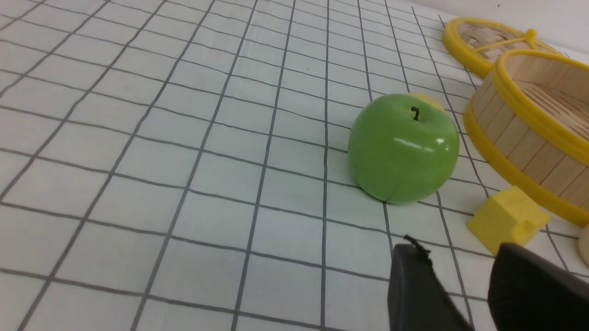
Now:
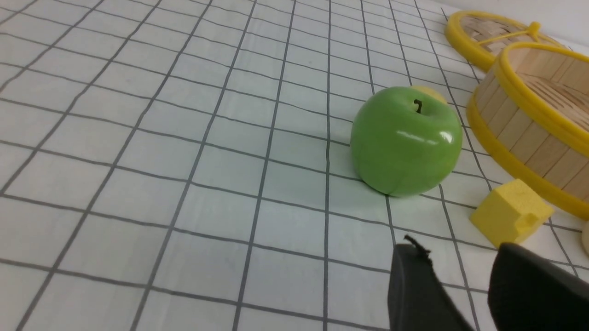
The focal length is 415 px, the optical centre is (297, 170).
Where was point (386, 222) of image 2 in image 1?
[384, 230]
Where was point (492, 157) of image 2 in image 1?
[489, 164]
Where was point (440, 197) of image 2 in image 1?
[437, 204]
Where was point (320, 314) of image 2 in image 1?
[317, 323]
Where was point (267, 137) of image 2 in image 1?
[265, 144]
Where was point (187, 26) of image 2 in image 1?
[185, 33]
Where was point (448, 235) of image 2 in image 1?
[445, 242]
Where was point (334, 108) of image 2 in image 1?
[332, 114]
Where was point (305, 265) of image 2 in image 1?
[302, 273]
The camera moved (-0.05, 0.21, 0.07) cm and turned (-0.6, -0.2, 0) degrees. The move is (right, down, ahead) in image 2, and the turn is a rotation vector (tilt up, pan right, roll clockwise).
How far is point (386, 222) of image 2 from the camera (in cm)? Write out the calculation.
Same point in image 1: (384, 230)
Lens distortion: small
Corrected for the turn = (384, 230) rotated by (0.6, 0.2, 0) degrees = (385, 226)
Disparity in y = 226 - 222 = 4 px, too small to triangulate
Depth ~ 30.5 cm
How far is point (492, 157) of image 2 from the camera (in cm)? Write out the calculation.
Same point in image 1: (489, 164)
Lens distortion: small
Corrected for the turn = (489, 164) rotated by (0.6, 0.2, 0) degrees = (491, 160)
Disparity in y = 160 - 157 = 3 px, too small to triangulate
Depth ~ 40.6 cm
